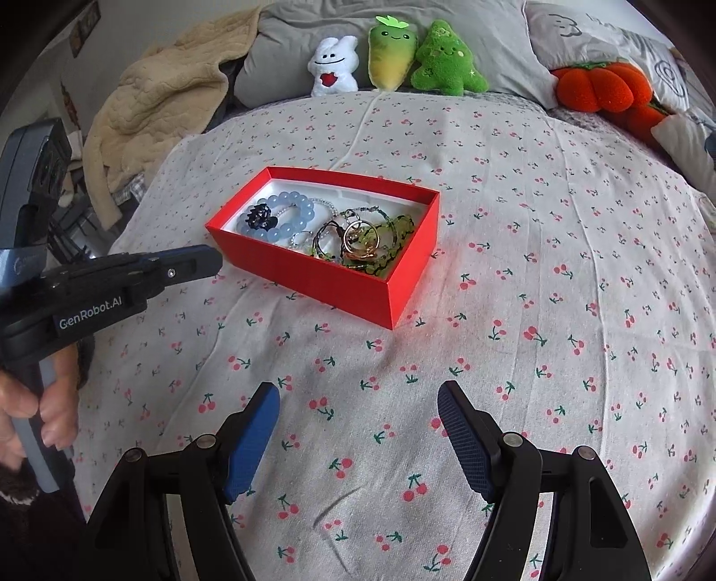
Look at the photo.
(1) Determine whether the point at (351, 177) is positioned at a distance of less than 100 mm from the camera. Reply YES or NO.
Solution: NO
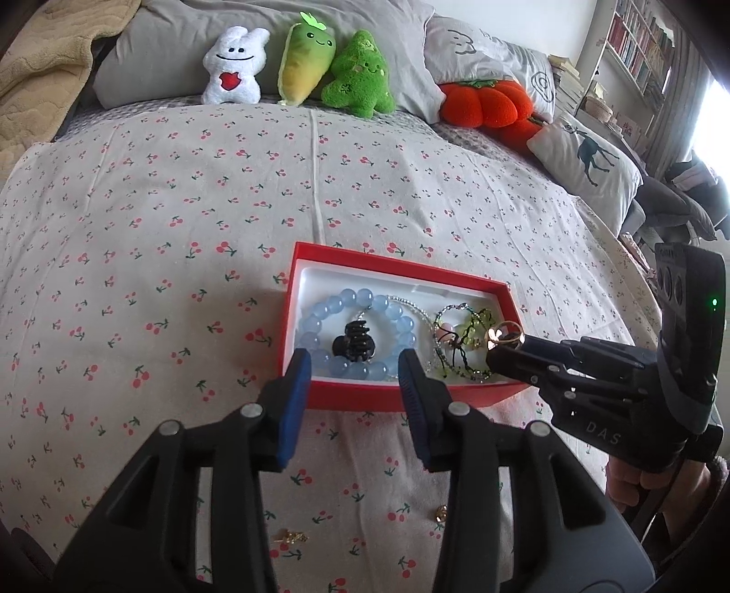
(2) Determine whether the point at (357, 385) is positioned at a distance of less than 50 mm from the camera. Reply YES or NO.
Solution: NO
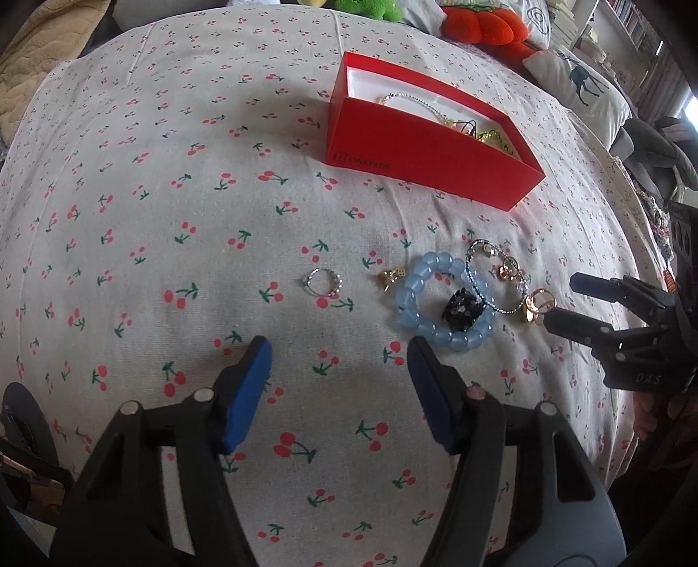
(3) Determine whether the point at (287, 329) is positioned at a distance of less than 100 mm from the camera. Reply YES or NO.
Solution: NO
